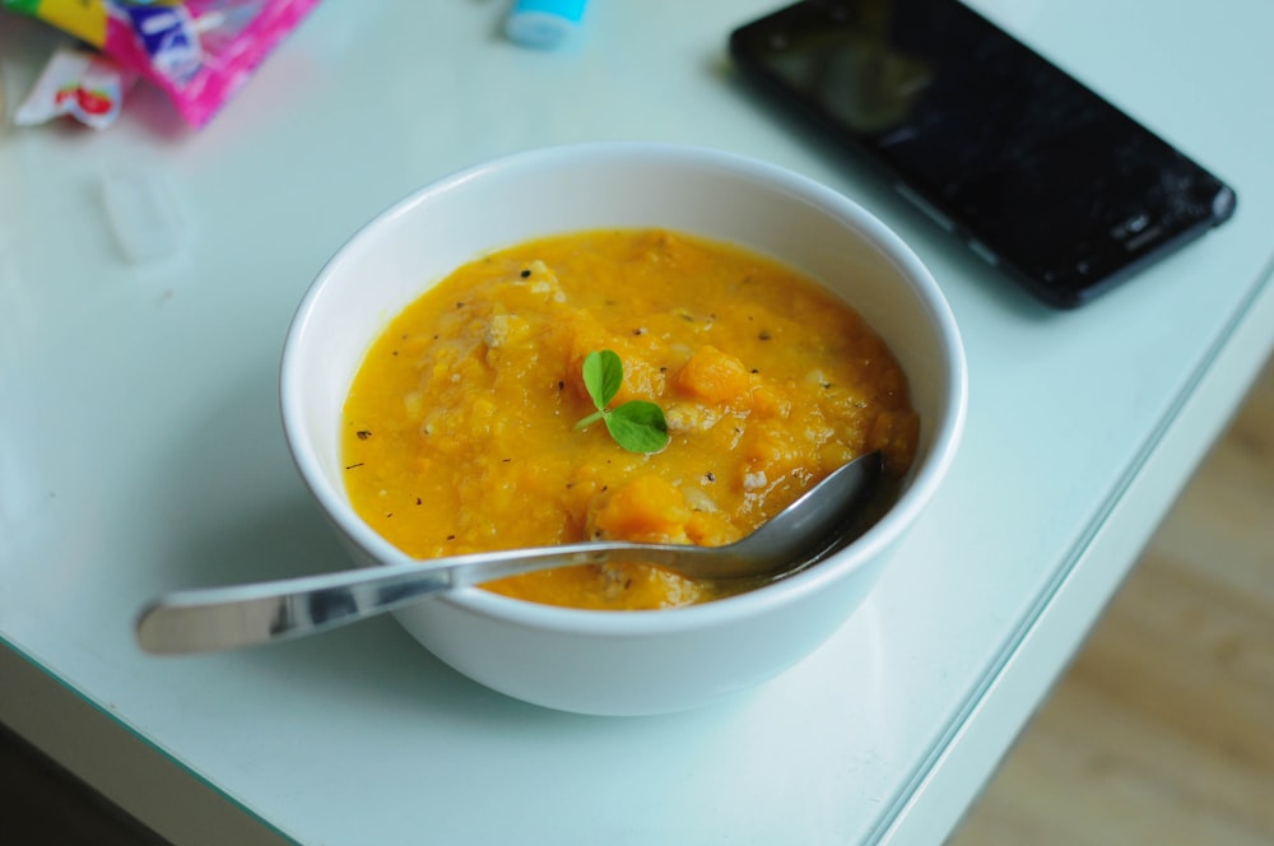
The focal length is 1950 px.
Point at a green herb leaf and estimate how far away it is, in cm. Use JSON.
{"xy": [627, 415], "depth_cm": 43.9}
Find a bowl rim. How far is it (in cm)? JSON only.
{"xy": [661, 616], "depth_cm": 38.7}
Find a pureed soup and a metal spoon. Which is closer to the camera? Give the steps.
Pureed soup: at (673, 347), depth ≈ 46.5 cm
Metal spoon: at (437, 575), depth ≈ 38.5 cm
Depths: 38.5 < 46.5
Answer: metal spoon
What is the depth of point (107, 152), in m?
0.581
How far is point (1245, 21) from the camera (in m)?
0.653
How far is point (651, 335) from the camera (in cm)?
46.8
